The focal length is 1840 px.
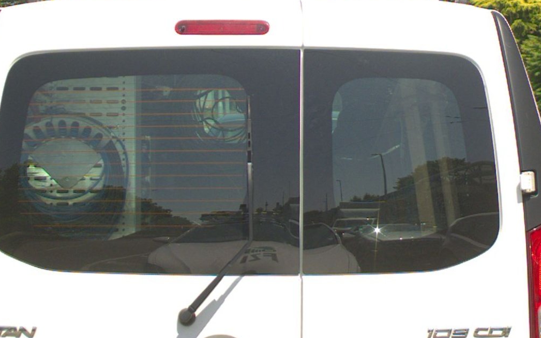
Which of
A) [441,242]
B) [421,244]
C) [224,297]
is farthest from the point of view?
[421,244]

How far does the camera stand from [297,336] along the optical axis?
438 cm

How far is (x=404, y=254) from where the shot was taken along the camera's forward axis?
4417 mm

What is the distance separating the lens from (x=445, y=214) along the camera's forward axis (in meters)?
4.60

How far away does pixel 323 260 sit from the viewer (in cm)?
442

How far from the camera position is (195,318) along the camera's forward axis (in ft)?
14.5

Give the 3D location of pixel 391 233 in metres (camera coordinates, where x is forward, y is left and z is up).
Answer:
(4.42, -0.29, -0.15)

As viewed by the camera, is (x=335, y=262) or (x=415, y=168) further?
(x=415, y=168)

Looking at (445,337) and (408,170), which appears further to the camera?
(408,170)

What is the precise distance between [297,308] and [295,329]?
0.17 ft

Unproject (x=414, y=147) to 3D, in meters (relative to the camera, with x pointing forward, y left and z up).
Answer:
(4.85, -0.38, 0.06)

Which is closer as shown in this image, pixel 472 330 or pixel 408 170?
pixel 472 330

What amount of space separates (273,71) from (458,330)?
2.53ft

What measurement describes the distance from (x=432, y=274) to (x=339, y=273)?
0.22m

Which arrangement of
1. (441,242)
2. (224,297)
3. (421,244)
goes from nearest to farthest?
(224,297), (441,242), (421,244)

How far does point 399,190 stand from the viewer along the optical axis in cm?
536

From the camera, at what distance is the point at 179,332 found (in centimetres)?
443

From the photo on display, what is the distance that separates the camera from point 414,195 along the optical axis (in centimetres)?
491

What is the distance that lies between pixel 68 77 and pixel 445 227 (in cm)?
100

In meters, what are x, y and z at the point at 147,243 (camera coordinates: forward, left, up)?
(4.48, 0.30, -0.18)

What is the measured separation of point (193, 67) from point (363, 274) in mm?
644

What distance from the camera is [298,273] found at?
443 cm

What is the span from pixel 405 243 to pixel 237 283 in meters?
0.85
